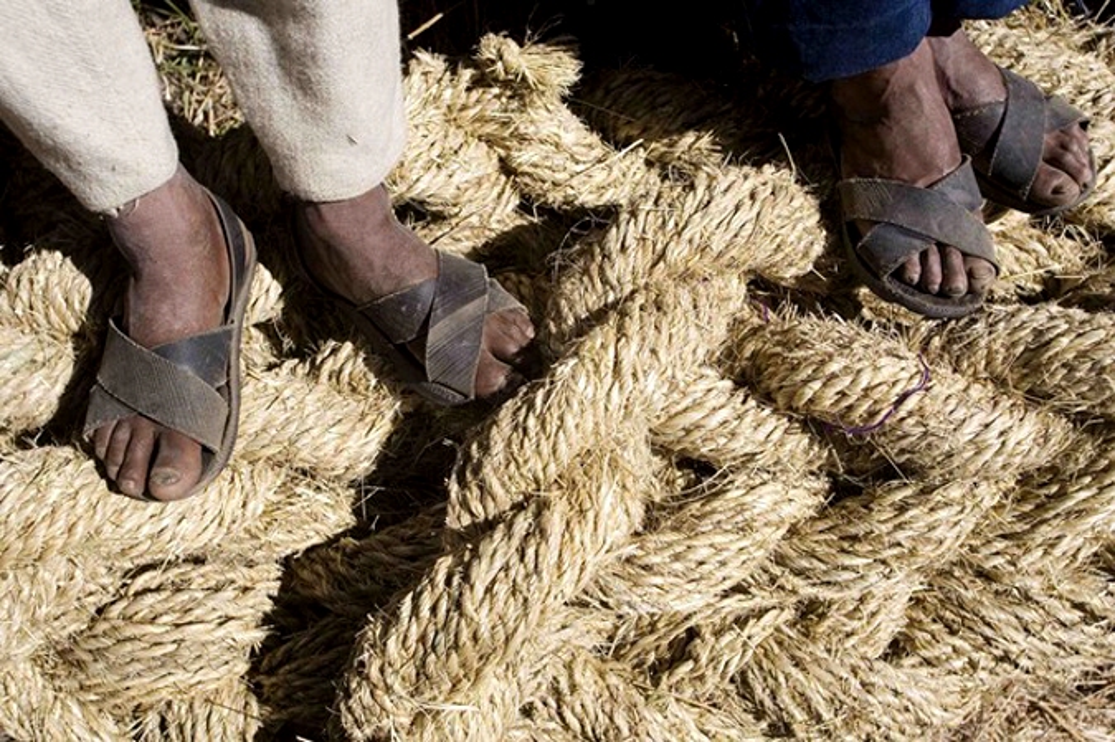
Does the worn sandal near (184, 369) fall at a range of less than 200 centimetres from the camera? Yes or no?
yes

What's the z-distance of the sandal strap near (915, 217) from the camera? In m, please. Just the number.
1.324

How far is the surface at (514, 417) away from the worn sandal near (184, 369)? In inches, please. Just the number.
9.4

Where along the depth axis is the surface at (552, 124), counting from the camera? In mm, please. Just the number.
1435

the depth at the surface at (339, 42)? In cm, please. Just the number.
116.4

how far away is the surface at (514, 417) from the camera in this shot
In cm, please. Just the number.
127.9

